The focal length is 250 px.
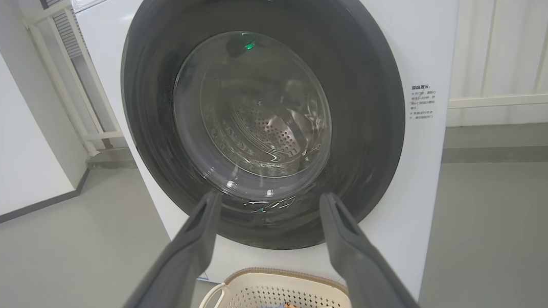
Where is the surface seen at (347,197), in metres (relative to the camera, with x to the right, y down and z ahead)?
(0.117, 0.070, 0.403)

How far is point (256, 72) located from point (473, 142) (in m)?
1.131

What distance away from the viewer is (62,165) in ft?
4.754

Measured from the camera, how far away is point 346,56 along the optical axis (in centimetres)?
32.8

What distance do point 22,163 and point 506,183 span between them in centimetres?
232.9

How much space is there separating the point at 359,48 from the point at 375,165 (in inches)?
6.12

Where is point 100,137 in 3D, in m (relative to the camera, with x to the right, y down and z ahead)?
(-1.330, -0.127, 1.875)

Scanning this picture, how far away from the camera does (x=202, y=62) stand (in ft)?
1.433

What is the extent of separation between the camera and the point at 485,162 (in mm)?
1079

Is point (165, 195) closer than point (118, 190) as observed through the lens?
Yes

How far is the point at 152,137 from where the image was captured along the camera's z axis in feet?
1.616

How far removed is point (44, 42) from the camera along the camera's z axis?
162.4 cm

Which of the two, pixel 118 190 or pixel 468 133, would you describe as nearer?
pixel 468 133

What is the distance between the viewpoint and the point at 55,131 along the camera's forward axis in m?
1.515

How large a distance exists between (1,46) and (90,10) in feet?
4.356

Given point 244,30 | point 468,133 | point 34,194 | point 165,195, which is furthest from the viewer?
point 34,194

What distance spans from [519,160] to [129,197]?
6.087ft

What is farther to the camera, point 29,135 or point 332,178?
point 29,135

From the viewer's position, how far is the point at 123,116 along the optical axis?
0.523 m

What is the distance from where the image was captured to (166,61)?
42.8 cm

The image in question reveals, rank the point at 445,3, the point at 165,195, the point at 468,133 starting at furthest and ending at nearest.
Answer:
the point at 468,133 > the point at 165,195 > the point at 445,3

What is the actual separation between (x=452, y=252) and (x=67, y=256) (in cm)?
137.7

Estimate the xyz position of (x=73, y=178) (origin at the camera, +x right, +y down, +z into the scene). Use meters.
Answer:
(-1.291, 0.154, 1.534)
